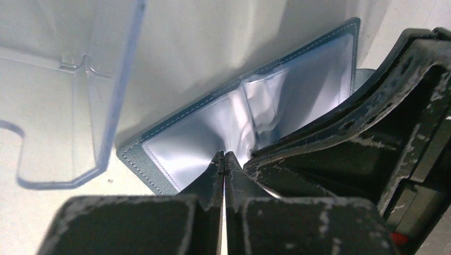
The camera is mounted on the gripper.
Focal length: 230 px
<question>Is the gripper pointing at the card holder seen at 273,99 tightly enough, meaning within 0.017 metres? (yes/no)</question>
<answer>no</answer>
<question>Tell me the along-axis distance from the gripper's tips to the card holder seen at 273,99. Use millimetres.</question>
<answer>Still 28 millimetres.</answer>
